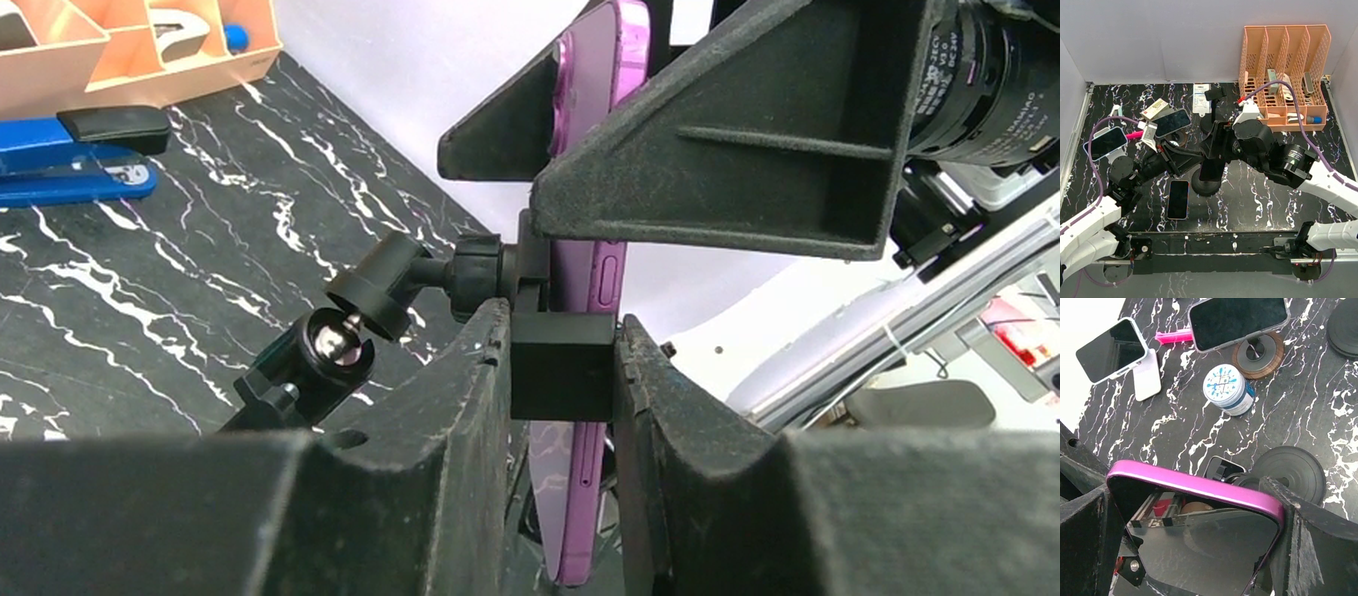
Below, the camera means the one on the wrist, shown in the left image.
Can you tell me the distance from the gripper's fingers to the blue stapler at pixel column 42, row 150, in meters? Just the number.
0.393
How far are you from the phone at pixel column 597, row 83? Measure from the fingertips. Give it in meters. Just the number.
0.055
